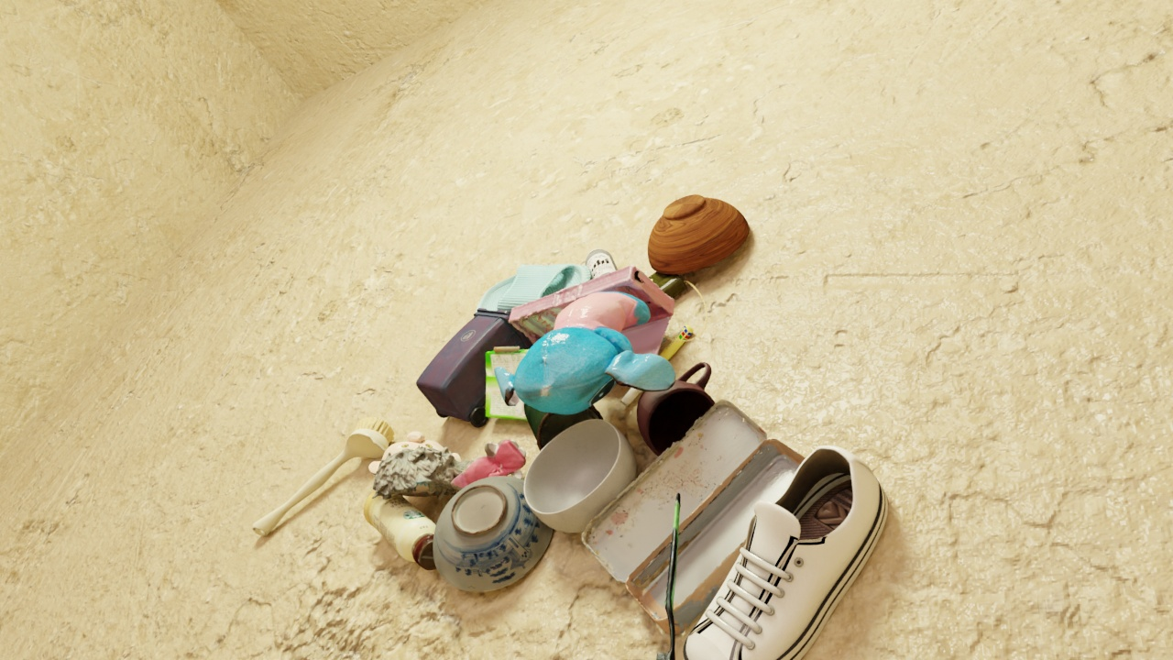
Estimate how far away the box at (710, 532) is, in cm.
84.5
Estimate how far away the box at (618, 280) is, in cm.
111.1
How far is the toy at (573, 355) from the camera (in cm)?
96.9
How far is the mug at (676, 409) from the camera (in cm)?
94.8
